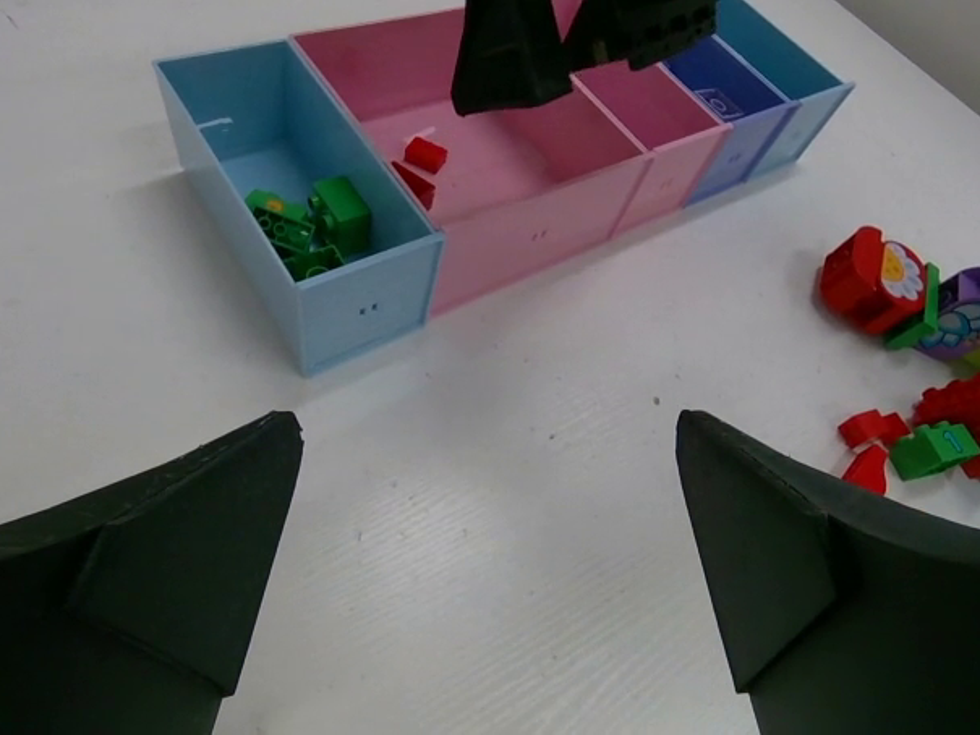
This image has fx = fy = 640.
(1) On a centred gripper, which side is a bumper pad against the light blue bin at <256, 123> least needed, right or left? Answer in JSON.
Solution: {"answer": "right"}
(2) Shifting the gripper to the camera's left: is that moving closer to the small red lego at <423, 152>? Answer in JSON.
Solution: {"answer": "yes"}
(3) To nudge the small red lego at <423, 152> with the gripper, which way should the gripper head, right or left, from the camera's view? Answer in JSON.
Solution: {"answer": "left"}
